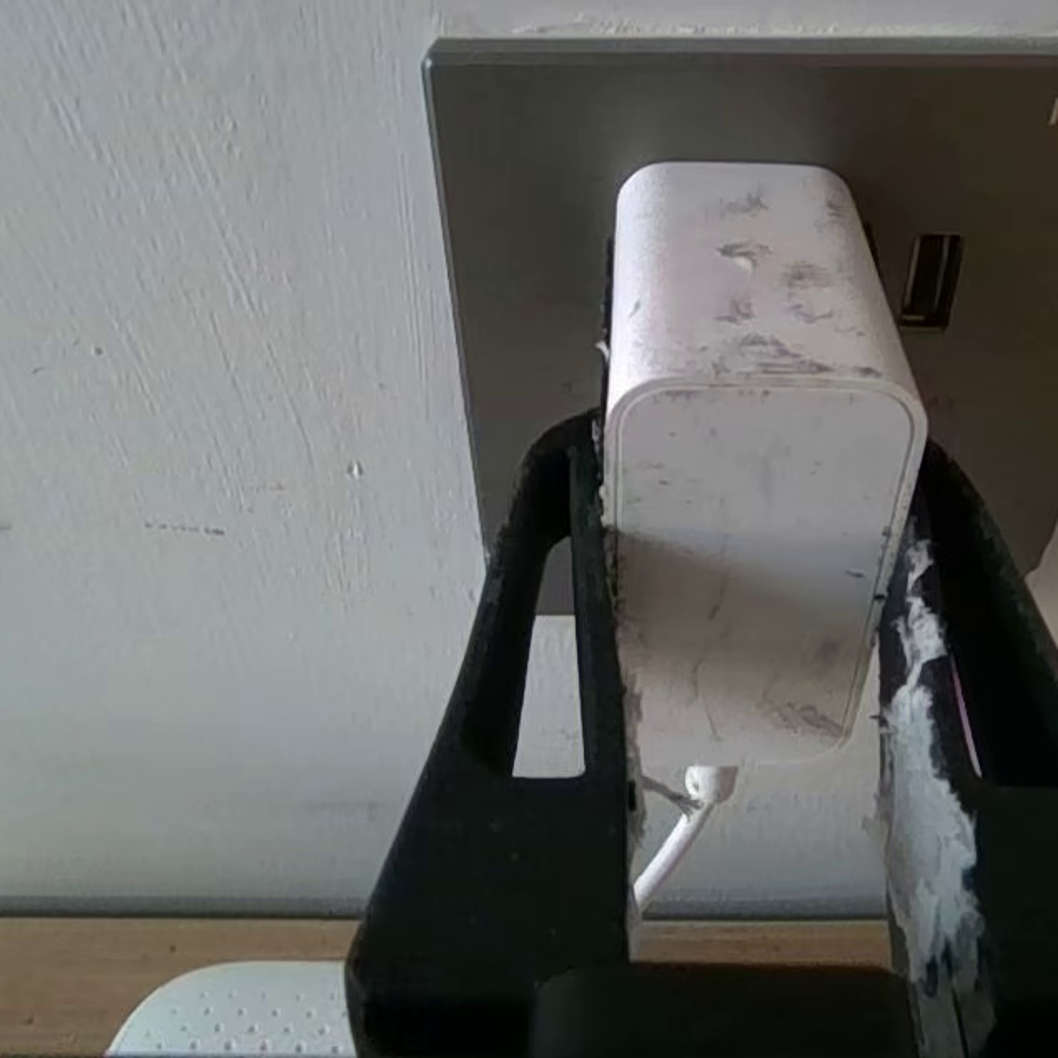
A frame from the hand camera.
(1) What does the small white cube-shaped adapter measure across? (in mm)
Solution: 30
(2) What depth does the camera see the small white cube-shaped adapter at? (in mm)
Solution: 101
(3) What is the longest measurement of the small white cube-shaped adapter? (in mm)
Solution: 72
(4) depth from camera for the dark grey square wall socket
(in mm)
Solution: 134
